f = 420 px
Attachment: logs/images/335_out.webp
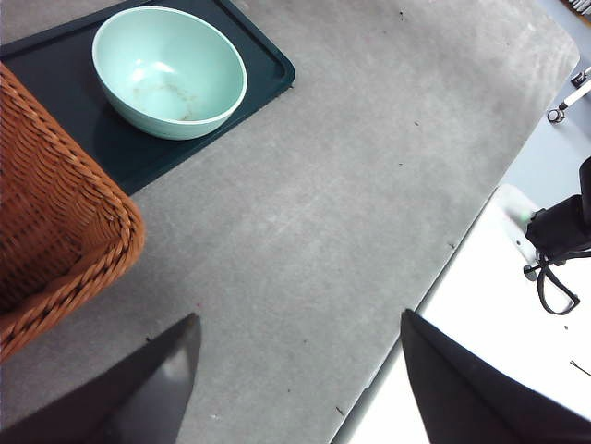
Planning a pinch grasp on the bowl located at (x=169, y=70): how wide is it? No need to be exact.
5 inches

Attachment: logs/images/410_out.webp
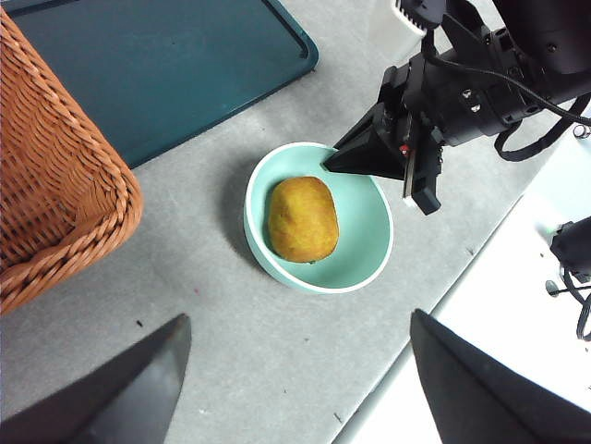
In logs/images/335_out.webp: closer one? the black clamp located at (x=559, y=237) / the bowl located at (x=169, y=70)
the bowl

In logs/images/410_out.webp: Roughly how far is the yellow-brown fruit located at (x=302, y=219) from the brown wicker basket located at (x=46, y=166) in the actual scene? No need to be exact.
7 inches

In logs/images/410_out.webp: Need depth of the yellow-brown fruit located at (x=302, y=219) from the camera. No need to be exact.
12 inches

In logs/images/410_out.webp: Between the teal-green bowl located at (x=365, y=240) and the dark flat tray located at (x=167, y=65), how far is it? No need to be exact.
9 inches

